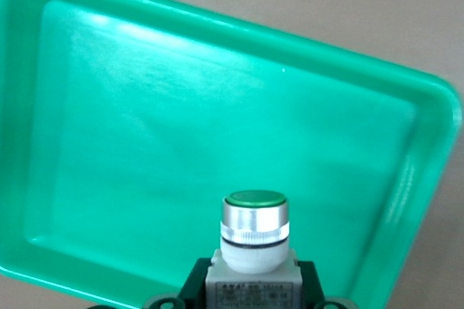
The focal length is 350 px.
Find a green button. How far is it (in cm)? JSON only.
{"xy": [255, 197], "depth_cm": 14.1}
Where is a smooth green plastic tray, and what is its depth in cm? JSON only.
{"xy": [138, 106], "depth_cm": 27.8}
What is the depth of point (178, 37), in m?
0.262
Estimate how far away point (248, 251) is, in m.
0.133
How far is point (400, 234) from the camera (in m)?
0.270
